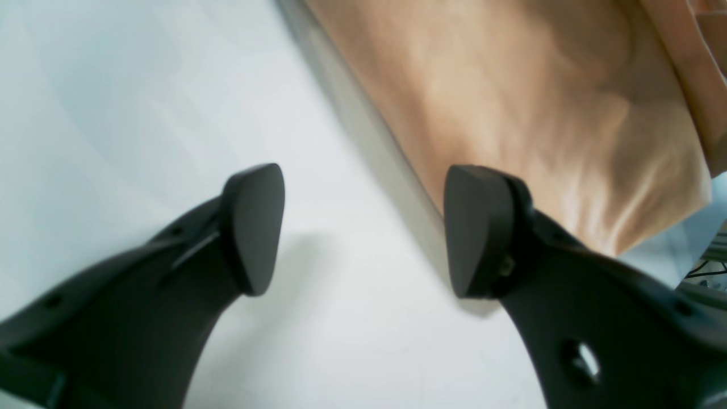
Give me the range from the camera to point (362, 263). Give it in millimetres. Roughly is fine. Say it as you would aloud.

one hundred fifty-six millimetres

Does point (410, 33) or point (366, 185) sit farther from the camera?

point (366, 185)

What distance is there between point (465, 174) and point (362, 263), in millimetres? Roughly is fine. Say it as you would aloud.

eighty-five millimetres

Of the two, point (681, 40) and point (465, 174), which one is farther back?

point (681, 40)

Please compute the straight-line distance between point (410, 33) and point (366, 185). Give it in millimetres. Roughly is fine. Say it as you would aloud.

seventy millimetres

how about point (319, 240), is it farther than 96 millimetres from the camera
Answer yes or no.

yes

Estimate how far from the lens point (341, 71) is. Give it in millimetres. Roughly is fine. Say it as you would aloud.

one hundred fifty-two millimetres

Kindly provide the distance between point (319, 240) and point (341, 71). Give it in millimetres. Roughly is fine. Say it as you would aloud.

eighty-four millimetres

